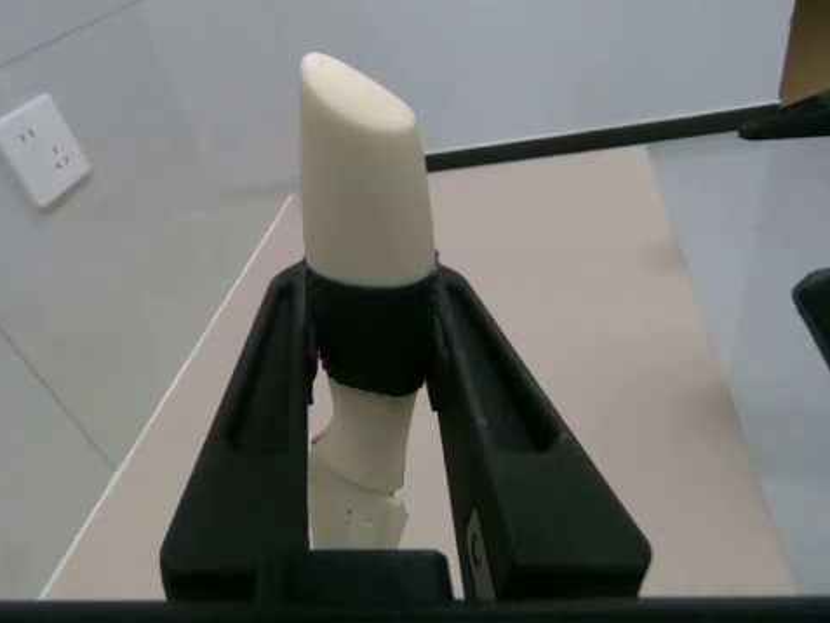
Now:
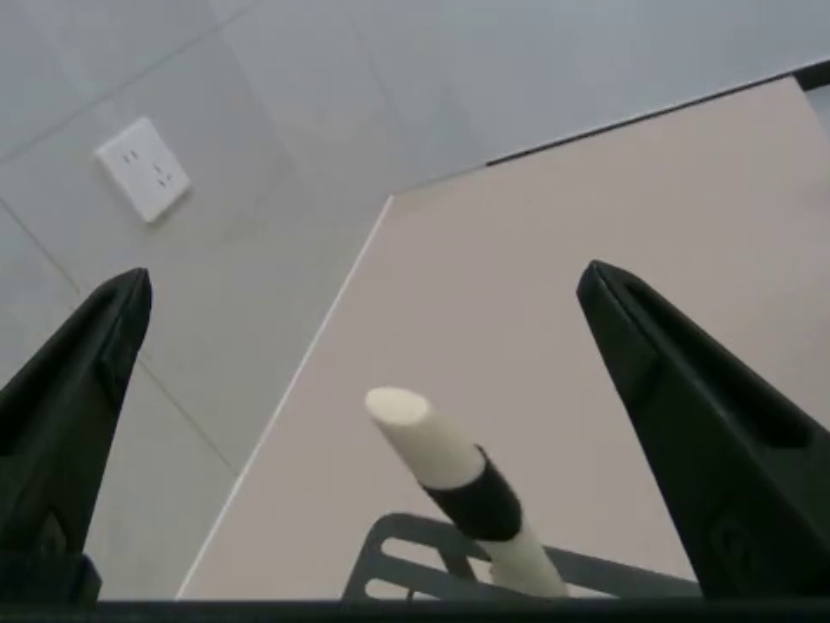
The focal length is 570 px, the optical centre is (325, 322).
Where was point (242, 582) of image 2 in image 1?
[114, 583]
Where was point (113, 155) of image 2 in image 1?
[8, 133]
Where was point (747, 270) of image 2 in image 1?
[591, 322]
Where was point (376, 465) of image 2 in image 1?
hidden
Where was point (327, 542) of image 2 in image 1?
hidden
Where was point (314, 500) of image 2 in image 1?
hidden
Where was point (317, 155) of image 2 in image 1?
[222, 147]
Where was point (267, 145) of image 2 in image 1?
[172, 132]
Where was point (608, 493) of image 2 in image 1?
hidden
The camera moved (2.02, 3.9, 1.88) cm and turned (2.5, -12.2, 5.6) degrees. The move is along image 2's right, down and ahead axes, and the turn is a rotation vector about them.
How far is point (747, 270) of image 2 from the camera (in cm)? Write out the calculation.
In image 1: (591, 322)
Lens distortion: small
Without the rotation = (591, 322) rotated by (-2.5, 12.2, -5.6) degrees = (757, 313)
Shift in y = 313 - 270 = 43 px
Pixels from centre = 313 - 322 = -9 px
Depth = (focal length * move down - pixels from centre * move ahead) / shift = (570 * 3.9 - (-9) * 1.88) / 43 = (2223 - (-16.92)) / 43 = 2239.92 / 43 = 52.1 cm
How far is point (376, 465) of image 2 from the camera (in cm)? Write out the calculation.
In image 1: hidden, so can't triangulate
Depth ≈ 56.2 cm
